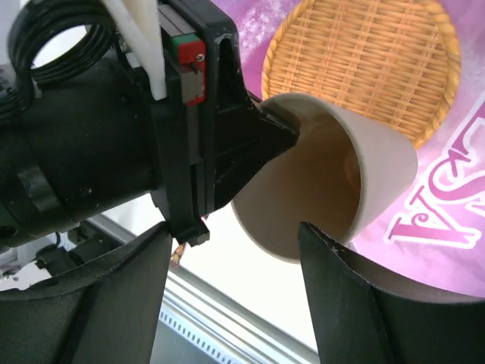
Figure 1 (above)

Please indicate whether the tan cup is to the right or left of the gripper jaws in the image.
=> right
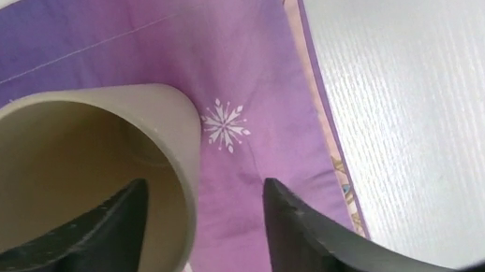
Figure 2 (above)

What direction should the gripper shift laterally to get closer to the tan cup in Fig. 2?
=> left
